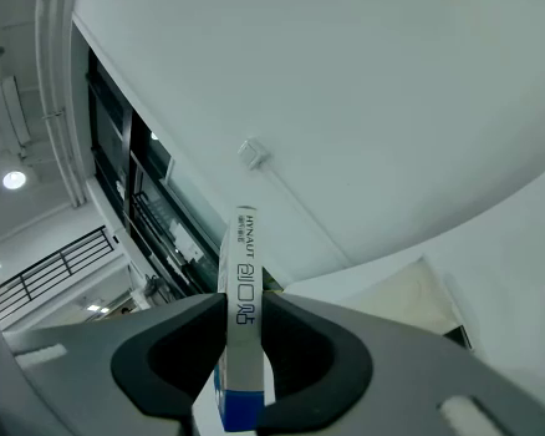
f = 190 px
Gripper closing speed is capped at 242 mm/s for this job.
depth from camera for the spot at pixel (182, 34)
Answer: ~488 mm
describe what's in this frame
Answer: A gripper with black fingertips holds a slim box upright in front of a white surface, with a dark-framed window, a railing and ceiling lights off to the left.
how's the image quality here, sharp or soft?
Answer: A bit soft and hazy
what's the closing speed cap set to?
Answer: It's capped at 242 mm/s.
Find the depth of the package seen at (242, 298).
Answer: ~104 mm
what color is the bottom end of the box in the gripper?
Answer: The bottom end is blue.
